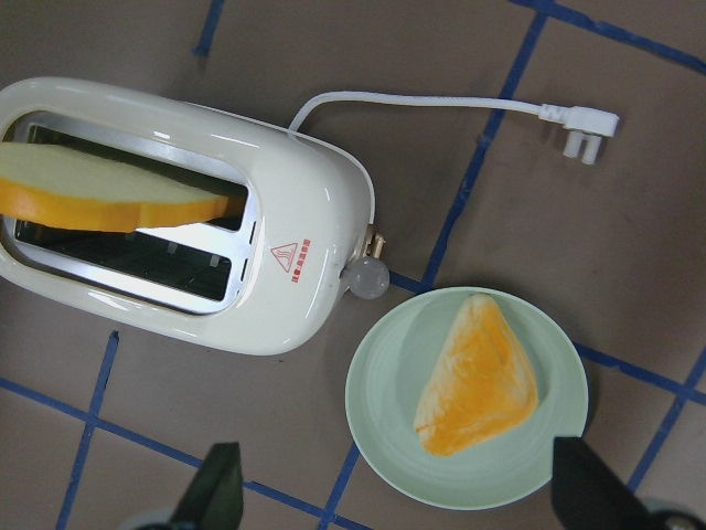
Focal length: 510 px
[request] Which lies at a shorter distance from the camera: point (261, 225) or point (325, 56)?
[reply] point (261, 225)
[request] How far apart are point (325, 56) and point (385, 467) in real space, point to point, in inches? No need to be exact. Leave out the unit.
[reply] 14
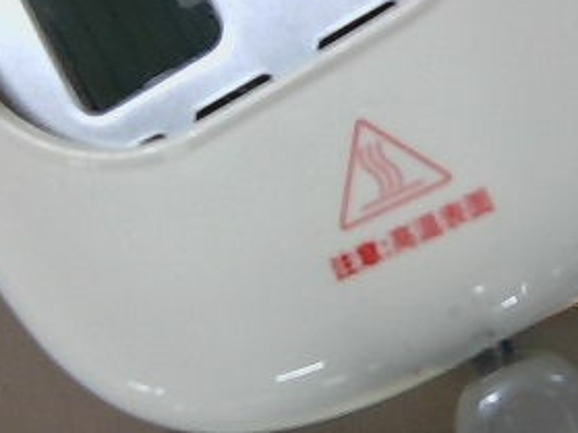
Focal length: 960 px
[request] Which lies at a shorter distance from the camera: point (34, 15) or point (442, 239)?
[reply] point (442, 239)
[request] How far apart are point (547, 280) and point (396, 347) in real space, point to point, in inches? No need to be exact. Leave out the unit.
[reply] 1
